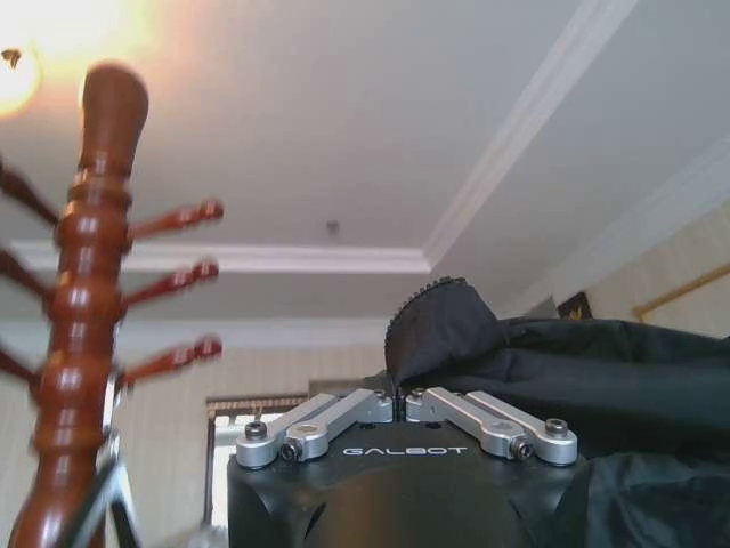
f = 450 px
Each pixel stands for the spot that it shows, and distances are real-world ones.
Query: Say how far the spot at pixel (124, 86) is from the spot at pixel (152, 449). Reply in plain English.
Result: A straight line from the spot at pixel (124, 86) to the spot at pixel (152, 449) would be 294.4 centimetres long.
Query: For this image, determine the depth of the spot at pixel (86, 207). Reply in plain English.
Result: In this image, the depth of the spot at pixel (86, 207) is roughly 53.6 centimetres.
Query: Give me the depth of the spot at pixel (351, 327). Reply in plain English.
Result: The spot at pixel (351, 327) lies at roughly 363.3 centimetres from the camera.
